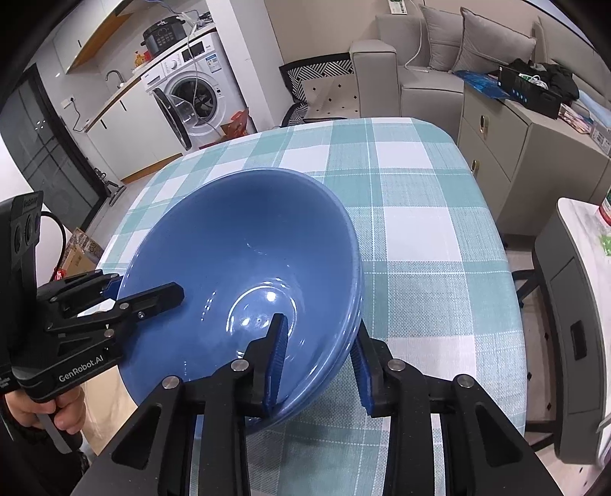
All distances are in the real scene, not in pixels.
How long would a straight line from the spot at pixel (299, 200) to the spot at pixel (251, 156) be?

303 millimeters.

Range to the spot at pixel (299, 200)?

142 millimeters.

How far off is the spot at pixel (268, 184) from whoever took this picture?

150 millimeters.

The spot at pixel (251, 156) vs the spot at pixel (223, 252): how much deeper into the scene is the first?

199 millimeters.

Distance of the spot at pixel (469, 241) relative to the spot at pixel (274, 231)?

191 millimeters.

